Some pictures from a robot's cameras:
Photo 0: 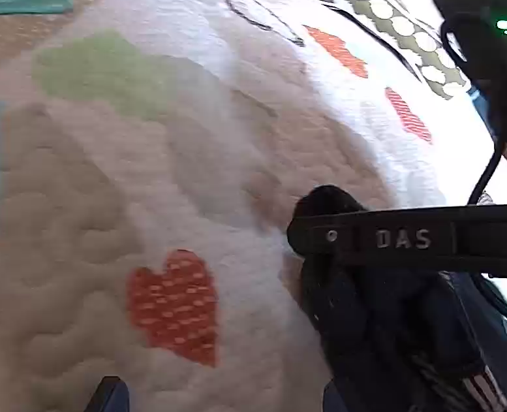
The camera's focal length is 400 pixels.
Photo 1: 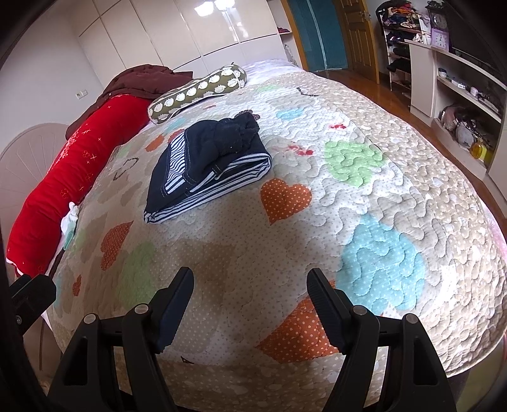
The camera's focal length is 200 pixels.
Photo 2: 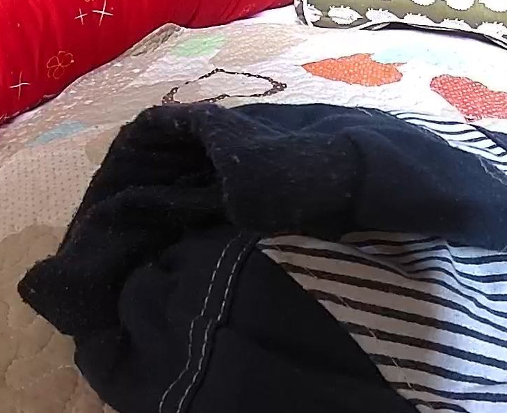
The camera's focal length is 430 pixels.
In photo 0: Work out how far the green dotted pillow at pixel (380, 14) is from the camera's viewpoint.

Close to 65 cm.

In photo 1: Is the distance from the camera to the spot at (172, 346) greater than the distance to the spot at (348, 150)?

no

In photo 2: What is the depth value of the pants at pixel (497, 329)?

Roughly 10 cm.

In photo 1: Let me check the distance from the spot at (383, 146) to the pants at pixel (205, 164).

~23 cm

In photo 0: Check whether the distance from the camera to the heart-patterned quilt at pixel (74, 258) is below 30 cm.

yes

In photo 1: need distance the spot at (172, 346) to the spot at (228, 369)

About 6 cm apart.

